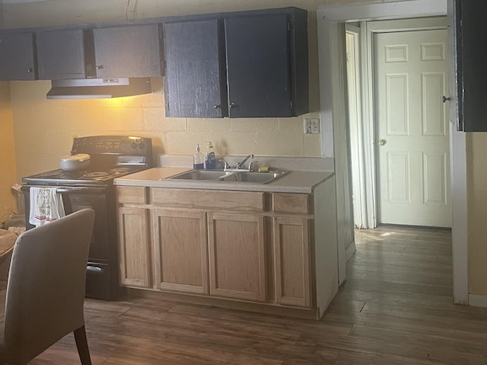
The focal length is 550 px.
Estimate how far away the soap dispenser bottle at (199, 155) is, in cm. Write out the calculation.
Edge pixels: (198, 144), (197, 170)
Physical size ≈ 20.0 cm
Apparent size = √((198 - 197)² + (170 - 144)²) = 26 px
Depth = focal length × physical size / apparent size = 550 × 20.0 / 26 = 423.1 cm
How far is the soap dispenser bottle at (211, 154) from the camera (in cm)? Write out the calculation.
Edge pixels: (210, 141), (209, 170)
Physical size ≈ 22.0 cm
Apparent size = √((210 - 209)² + (170 - 141)²) = 29 px
Depth = focal length × physical size / apparent size = 550 × 22.0 / 29 = 417.2 cm
